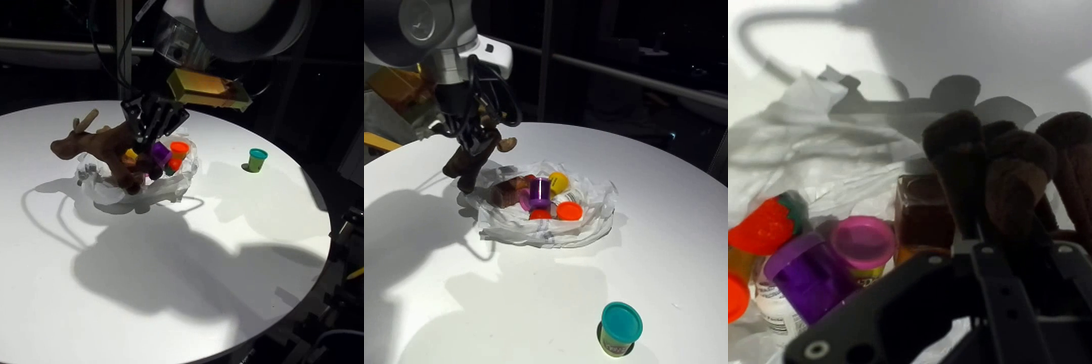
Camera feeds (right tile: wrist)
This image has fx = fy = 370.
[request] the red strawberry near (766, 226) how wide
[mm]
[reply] 31 mm
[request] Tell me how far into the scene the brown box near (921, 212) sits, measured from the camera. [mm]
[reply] 268 mm
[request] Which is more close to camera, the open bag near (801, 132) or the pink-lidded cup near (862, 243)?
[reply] The open bag
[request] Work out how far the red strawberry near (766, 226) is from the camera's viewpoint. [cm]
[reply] 26.0 cm
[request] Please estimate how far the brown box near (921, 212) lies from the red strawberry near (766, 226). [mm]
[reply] 109 mm
